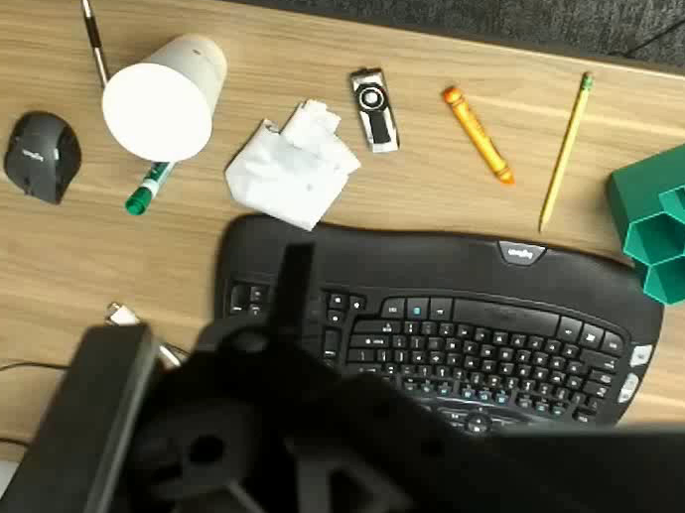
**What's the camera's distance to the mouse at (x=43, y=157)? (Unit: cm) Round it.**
The camera is 71 cm from the mouse at (x=43, y=157).

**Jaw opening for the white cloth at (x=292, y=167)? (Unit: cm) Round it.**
That'd be about 10 cm.

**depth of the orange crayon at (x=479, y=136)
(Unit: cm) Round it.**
I'd estimate 68 cm.

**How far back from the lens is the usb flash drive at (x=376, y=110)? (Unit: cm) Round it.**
Roughly 68 cm from the viewpoint.

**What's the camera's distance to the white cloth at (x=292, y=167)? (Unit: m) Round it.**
Depth: 0.72 m.

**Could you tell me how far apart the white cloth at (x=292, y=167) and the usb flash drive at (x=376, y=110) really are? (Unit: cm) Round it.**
~11 cm

